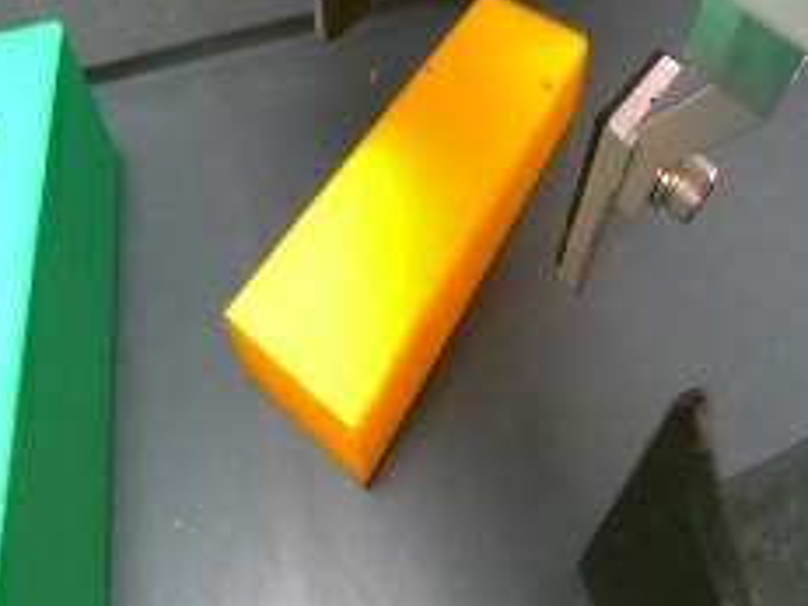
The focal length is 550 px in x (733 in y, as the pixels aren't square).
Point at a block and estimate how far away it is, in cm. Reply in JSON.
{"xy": [351, 313], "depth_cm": 15.7}
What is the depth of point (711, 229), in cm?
21.2
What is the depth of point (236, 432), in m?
0.173
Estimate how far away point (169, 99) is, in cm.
25.1
